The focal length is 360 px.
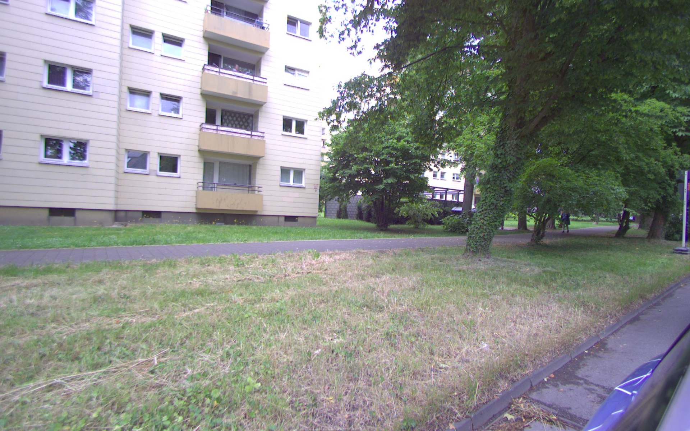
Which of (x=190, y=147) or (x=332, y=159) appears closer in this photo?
(x=190, y=147)

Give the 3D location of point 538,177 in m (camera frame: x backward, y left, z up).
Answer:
(-11.49, -6.39, 1.06)

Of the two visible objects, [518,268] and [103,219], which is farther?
[103,219]

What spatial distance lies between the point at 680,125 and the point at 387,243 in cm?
1214

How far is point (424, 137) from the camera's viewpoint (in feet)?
35.8

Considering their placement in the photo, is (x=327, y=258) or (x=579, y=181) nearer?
(x=327, y=258)

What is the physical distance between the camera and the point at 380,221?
19.6m

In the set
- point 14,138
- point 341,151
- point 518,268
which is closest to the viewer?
point 518,268

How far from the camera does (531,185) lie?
36.1 feet

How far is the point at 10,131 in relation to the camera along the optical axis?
41.3ft

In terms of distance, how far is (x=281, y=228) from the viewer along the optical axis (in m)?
16.0

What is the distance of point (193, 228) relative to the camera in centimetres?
1420

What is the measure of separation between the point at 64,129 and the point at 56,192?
7.55 feet

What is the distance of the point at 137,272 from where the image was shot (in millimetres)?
5531

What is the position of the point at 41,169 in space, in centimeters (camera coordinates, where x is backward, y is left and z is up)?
(-1302, 1090, 146)

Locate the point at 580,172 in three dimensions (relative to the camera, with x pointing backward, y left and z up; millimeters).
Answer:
(-11421, -7683, 1210)

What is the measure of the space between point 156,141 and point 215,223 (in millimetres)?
4412

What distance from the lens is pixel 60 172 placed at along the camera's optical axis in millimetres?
13285

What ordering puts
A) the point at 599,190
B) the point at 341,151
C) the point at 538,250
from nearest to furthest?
the point at 599,190 → the point at 538,250 → the point at 341,151

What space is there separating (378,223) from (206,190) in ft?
29.5

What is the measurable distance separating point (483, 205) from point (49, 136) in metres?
15.2

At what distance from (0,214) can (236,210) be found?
8605 mm

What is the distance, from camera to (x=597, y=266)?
819 centimetres
